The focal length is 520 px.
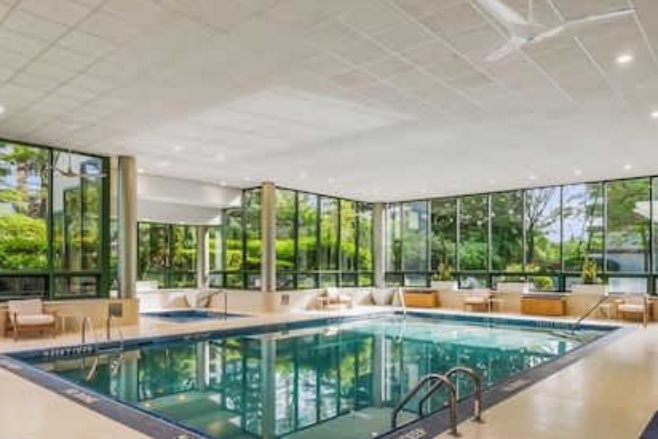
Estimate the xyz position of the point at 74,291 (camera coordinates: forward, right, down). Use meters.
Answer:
(10.71, -5.28, 1.48)

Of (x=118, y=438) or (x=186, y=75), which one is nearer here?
(x=118, y=438)

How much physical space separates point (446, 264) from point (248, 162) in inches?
330

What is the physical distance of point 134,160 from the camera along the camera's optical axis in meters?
11.3

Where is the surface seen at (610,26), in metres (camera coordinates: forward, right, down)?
(4.97, 2.66, -1.83)

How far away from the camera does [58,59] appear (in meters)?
5.86

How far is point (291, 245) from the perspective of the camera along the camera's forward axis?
623 inches

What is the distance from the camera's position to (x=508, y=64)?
19.6ft

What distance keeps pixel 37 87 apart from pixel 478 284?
13440mm

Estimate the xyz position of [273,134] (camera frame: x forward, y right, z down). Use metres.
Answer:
(9.13, -0.97, -1.49)

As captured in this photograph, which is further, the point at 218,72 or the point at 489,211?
the point at 489,211

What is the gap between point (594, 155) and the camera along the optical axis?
1097 cm

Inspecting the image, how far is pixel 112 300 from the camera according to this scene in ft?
35.9

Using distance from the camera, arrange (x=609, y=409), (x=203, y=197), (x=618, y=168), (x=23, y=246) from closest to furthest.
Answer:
(x=609, y=409) → (x=23, y=246) → (x=618, y=168) → (x=203, y=197)

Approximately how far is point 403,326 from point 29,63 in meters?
9.57

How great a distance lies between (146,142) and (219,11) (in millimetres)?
5643

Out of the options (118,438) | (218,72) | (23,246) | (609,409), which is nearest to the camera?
(118,438)

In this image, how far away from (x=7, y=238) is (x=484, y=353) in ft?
29.6

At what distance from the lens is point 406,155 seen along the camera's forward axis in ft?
35.5

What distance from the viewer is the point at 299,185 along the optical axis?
15.1 meters

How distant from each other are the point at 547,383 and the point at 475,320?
7594mm

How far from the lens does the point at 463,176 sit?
13474 millimetres

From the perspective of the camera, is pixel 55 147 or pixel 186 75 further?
pixel 55 147
